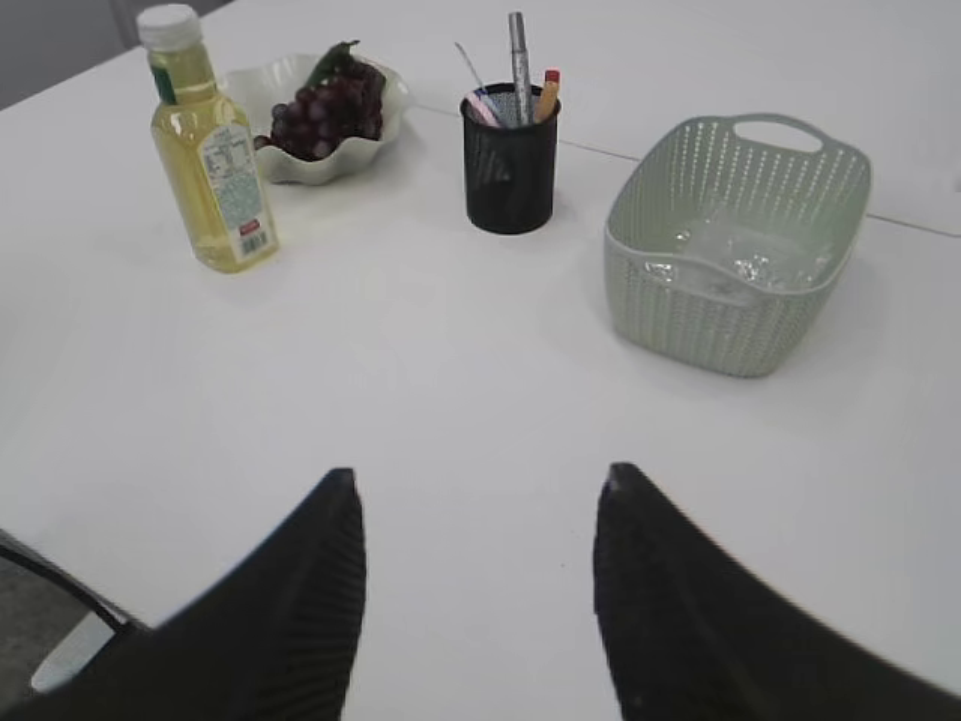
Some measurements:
Where is the basket near (685, 307) left-right relative to the gripper fingers, and how far?
Answer:
14.0 centimetres to the right.
If the gripper moves 60 centimetres in the direction it points, is it still short of the basket near (685, 307), or not? True or false?
Answer:
False.
